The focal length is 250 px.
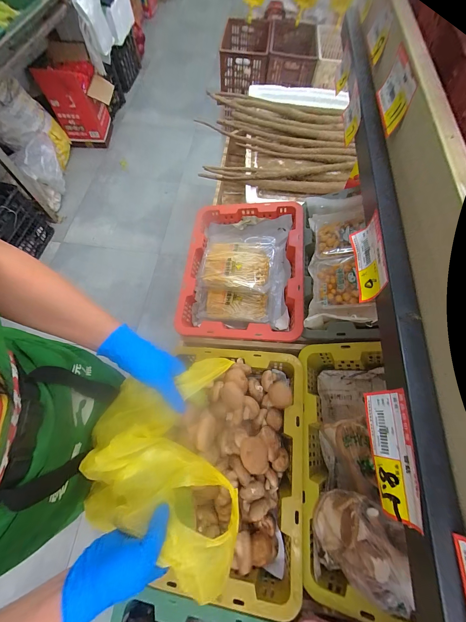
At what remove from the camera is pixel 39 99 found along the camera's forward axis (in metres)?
1.865

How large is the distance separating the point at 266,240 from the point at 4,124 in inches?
79.58

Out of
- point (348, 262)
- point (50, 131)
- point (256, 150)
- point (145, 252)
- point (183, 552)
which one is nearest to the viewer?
point (183, 552)

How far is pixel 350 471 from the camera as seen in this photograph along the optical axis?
0.429 m

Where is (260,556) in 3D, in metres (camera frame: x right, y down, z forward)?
(0.044, 0.393, 0.397)

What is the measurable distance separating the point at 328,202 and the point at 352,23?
1.104 ft

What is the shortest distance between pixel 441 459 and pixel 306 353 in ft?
1.139

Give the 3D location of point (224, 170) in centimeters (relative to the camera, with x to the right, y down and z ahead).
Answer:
(-2.5, -41.5, 73.3)

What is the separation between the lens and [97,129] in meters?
1.868

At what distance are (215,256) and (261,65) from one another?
1.948 metres

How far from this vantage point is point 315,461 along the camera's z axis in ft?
1.506

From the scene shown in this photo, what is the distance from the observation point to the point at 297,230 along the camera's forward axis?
2.006 ft

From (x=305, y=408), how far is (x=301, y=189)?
0.618m

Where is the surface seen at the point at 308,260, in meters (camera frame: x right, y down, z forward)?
(0.184, -0.123, 0.609)

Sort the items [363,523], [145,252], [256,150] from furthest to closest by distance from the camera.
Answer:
1. [145,252]
2. [256,150]
3. [363,523]

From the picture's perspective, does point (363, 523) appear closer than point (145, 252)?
Yes

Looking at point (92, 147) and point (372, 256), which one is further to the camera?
point (92, 147)

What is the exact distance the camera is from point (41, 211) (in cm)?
145.0

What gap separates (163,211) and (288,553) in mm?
1705

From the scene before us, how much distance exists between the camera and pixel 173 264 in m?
1.418

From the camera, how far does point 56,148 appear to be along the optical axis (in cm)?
164.1

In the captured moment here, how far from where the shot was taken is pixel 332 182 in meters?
0.784

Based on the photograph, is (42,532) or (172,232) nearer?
(42,532)
